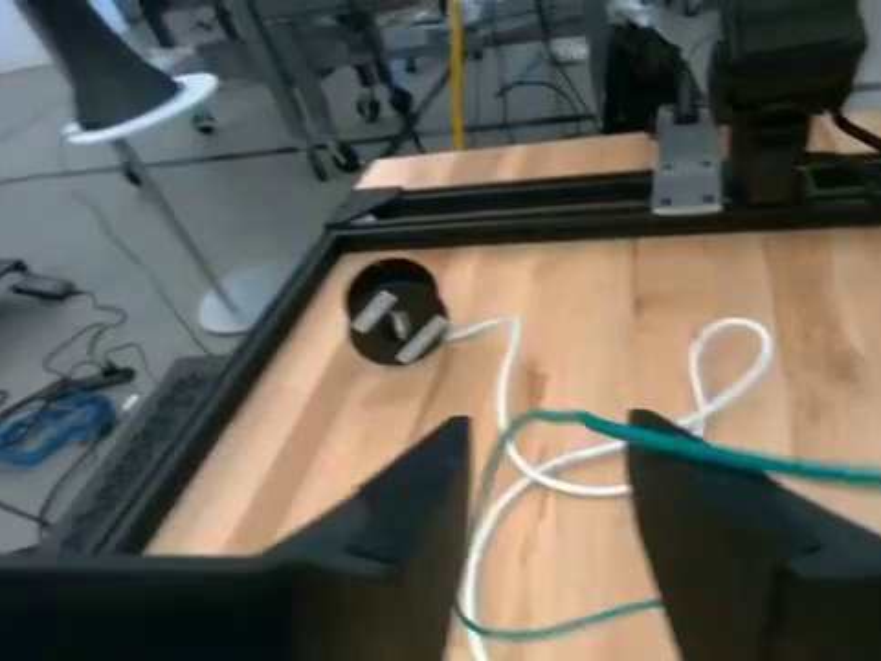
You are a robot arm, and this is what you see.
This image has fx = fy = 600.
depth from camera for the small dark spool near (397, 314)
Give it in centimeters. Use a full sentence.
The distance between the lens and the small dark spool near (397, 314) is 39 centimeters.

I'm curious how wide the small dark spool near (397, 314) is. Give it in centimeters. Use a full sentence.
From the image, the width of the small dark spool near (397, 314) is estimated at 7 centimeters.

